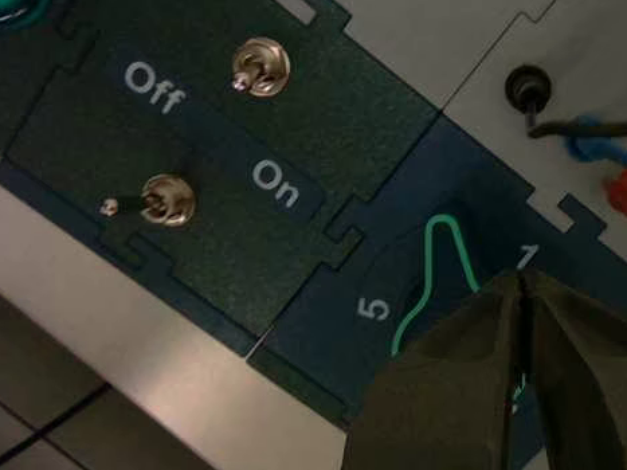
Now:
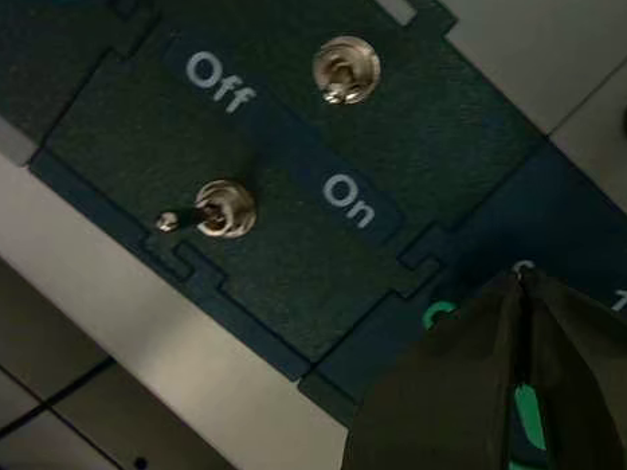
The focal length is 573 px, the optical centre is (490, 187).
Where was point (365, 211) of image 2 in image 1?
[291, 191]
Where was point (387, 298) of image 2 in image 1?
[318, 270]
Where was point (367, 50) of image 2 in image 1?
[276, 47]
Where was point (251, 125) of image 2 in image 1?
[185, 123]
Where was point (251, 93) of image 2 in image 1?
[182, 94]
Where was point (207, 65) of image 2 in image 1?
[142, 73]
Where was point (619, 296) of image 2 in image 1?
[525, 251]
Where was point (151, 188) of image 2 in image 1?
[101, 187]
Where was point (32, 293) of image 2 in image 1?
[27, 329]
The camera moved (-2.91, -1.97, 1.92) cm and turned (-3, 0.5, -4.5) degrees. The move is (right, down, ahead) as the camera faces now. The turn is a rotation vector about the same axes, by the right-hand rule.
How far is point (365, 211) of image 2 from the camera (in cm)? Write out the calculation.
Match in image 1: (291, 191)
Lens distortion: small
Corrected for the turn = (291, 191) rotated by (3, -0.5, 4.5) degrees = (287, 145)
Shift in x = 287 - 365 = -78 px
Pixels from centre = 287 - 490 = -203 px
Depth = (focal length * move right - pixels from centre * move ahead) / shift = (573 * (-2.91) - (-203) * 1.92) / (-78) = (-1667.43 - (-389.76)) / (-78) = -1277.67 / (-78) = 16.4 cm
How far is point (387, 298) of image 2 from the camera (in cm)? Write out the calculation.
Match in image 1: (318, 270)
Lens distortion: small
Corrected for the turn = (318, 270) rotated by (3, -0.5, 4.5) degrees = (309, 226)
Shift in x = 309 - 387 = -78 px
Pixels from centre = 309 - 490 = -181 px
Depth = (focal length * move right - pixels from centre * move ahead) / shift = (573 * (-2.91) - (-181) * 1.92) / (-78) = (-1667.43 - (-347.52)) / (-78) = -1319.91 / (-78) = 16.9 cm
